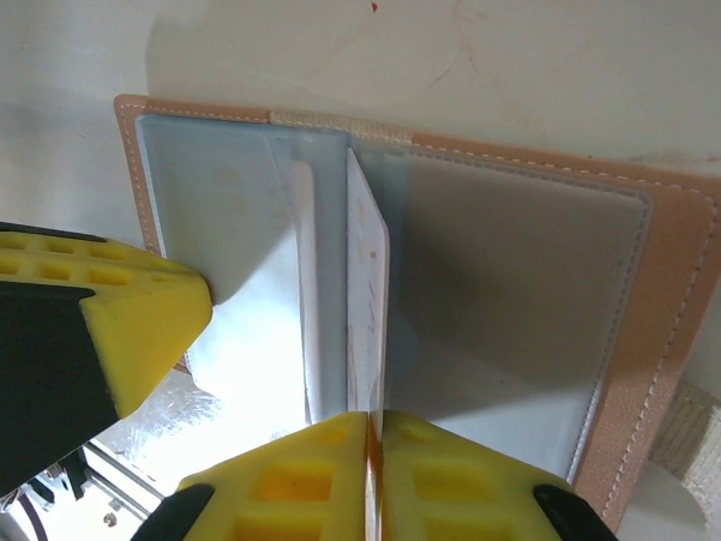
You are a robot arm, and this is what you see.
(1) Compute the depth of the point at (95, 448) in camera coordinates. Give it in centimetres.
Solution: 29.9 cm
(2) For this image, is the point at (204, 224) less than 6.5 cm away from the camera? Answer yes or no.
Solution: No
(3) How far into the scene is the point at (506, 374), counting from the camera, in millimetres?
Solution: 113 mm
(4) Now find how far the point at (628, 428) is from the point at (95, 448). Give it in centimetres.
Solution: 31.1 cm
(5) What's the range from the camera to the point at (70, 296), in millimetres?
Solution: 108 mm
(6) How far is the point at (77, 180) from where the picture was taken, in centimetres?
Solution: 18.4 cm
